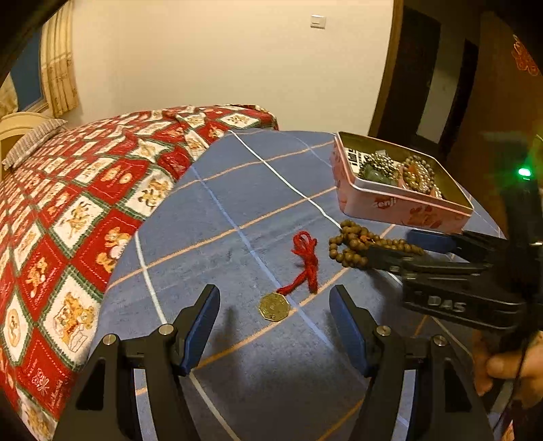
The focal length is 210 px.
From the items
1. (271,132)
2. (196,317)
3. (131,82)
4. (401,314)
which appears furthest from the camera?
(131,82)

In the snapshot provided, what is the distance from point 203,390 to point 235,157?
267 millimetres

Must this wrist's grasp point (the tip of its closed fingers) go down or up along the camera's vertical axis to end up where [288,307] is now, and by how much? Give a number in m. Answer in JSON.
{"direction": "down", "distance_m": 0.020}

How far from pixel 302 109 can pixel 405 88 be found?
2.009 m

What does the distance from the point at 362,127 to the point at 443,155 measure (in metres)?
2.239

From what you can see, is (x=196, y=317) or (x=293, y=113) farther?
(x=293, y=113)

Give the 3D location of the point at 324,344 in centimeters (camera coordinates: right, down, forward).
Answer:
(3.6, 7.9, 13.1)

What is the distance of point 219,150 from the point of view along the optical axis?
0.281 metres

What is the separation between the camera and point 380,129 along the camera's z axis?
7.443 ft

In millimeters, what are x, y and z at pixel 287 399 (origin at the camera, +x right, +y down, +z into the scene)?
(9, 105, 101)

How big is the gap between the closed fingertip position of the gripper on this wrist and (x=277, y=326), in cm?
3.2

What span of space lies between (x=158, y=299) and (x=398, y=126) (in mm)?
3243

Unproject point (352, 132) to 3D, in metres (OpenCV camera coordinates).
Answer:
(0.537, -0.694, 1.233)

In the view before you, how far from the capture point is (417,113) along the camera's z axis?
2.035m

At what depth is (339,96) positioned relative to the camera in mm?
1075

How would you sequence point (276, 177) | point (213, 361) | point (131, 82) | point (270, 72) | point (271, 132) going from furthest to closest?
point (131, 82) → point (270, 72) → point (271, 132) → point (276, 177) → point (213, 361)

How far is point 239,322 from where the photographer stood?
13.6 centimetres

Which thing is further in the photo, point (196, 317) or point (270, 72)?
point (270, 72)

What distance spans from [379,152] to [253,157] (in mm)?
185

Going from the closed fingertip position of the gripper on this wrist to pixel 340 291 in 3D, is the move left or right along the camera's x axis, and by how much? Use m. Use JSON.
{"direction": "right", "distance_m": 0.036}

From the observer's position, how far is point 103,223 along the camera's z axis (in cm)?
19.1

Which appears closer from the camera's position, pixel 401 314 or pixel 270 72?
pixel 401 314

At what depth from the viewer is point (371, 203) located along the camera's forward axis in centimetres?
20.3

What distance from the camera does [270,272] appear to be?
167 mm

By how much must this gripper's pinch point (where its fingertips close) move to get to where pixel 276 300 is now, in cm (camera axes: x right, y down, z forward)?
(0.3, 1.6, 2.1)

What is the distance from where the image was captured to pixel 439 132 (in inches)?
82.43

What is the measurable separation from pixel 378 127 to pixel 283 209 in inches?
53.47
